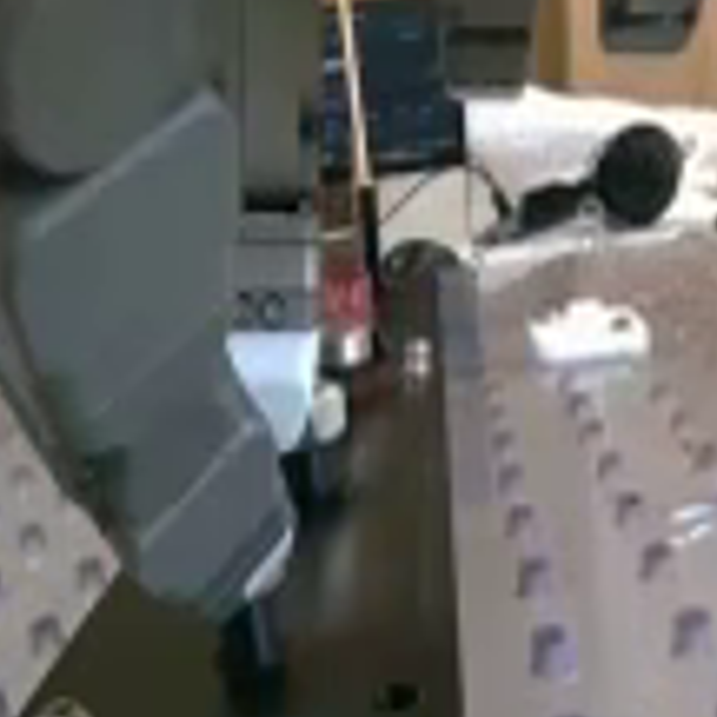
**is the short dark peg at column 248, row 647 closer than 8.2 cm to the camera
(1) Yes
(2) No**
2

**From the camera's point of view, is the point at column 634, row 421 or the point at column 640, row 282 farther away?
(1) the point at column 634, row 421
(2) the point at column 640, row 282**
2

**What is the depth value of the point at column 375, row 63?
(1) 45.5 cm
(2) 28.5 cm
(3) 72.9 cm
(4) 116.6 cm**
4

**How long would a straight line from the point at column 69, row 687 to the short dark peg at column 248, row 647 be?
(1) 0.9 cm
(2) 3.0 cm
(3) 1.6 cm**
2

